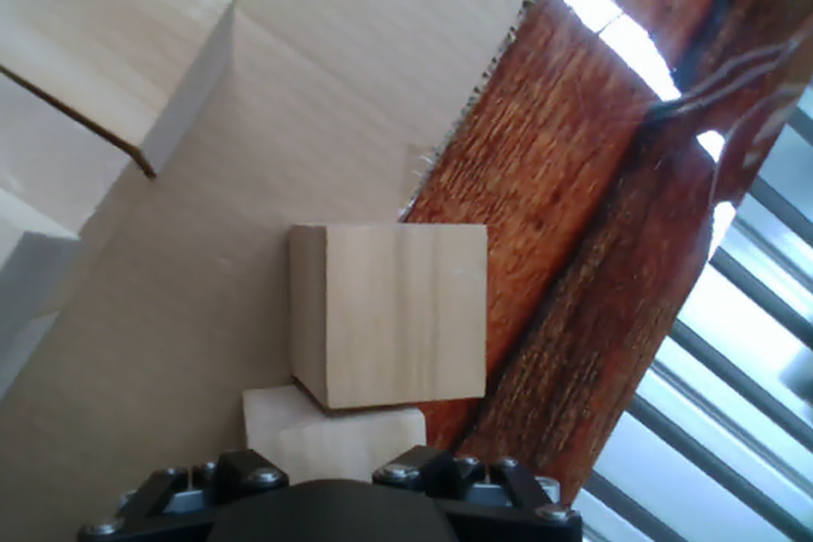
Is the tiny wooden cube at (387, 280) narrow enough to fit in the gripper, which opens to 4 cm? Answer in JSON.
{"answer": false}

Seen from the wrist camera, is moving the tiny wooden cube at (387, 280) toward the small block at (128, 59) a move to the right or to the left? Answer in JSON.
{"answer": "left"}

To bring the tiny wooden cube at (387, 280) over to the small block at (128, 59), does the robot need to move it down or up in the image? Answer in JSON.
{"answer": "up"}

